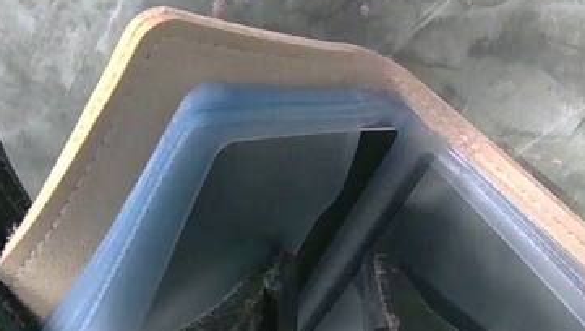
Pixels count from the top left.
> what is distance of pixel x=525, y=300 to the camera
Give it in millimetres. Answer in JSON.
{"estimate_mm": 133}
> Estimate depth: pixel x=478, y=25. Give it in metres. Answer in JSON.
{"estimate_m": 0.142}
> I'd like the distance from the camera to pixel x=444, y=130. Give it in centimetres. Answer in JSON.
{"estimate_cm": 14.4}
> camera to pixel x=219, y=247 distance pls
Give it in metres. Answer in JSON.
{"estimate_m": 0.136}
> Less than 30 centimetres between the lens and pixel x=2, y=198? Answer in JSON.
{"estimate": true}
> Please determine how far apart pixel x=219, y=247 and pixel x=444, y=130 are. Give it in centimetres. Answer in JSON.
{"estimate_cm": 5.1}
